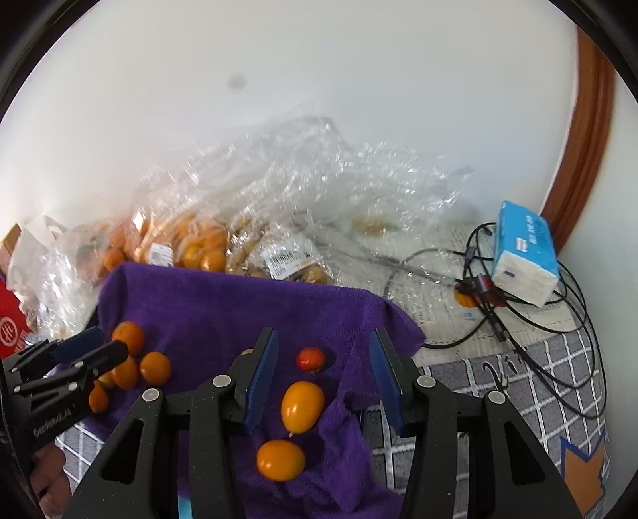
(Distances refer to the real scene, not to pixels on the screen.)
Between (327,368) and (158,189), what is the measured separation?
0.30 m

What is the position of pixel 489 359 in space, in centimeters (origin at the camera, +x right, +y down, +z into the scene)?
(16.3, 8.6, 19.1)

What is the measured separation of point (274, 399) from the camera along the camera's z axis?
0.18 metres

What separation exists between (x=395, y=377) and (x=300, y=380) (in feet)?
0.44

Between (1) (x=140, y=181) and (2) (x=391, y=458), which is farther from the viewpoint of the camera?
(1) (x=140, y=181)

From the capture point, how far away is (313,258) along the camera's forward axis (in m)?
0.25

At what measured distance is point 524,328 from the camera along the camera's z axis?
0.688 feet

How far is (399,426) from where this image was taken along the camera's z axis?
2.52 inches

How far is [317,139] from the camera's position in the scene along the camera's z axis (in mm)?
258

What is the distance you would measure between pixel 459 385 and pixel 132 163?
20.61 inches

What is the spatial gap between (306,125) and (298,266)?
0.558 feet

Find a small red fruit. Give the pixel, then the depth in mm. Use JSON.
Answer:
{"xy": [310, 359], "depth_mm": 188}

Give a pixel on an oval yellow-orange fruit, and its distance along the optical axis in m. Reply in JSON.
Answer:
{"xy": [302, 406], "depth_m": 0.156}

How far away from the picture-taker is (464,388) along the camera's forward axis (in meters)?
0.17

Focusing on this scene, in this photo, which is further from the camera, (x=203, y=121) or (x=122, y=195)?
(x=122, y=195)

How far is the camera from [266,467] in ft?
0.41

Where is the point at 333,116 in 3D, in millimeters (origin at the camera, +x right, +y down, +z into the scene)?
(12, -189, 257)

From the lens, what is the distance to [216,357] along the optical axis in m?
0.21
